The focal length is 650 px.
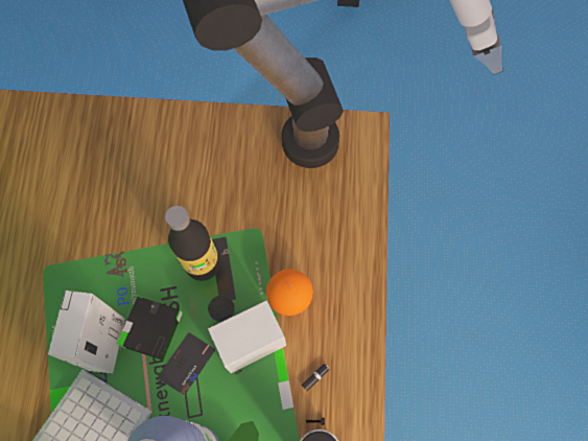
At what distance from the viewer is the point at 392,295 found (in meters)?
1.937

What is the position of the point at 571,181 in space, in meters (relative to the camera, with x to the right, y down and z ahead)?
(0.906, -0.128, 2.052)

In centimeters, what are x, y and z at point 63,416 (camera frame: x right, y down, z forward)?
(-35.1, 30.0, 101.7)

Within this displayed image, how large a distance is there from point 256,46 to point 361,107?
54.24 inches

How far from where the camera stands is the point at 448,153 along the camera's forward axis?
2.096 metres

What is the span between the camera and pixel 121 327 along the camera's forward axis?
1070mm

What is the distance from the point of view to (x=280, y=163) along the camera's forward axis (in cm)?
117.6

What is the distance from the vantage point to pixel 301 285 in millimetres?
1029

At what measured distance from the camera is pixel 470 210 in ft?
6.643

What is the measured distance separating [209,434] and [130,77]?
1.554 meters

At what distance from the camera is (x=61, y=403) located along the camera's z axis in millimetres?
1027

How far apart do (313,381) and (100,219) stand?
1.511 feet

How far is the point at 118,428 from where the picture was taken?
1011 millimetres

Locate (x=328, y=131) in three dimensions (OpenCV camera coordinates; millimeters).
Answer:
(62, -160, 1157)

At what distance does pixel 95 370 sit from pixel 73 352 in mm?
157

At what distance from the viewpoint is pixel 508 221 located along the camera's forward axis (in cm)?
201.0

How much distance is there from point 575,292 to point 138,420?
1.433 meters
